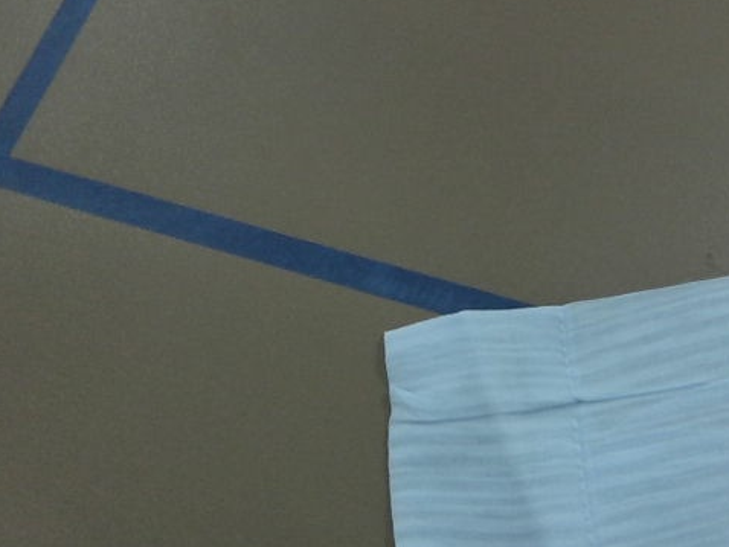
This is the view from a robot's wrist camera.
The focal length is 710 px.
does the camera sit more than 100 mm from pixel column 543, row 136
yes

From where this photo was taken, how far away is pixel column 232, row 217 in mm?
The depth is 203 mm.

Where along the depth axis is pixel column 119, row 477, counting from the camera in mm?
176 mm or so.

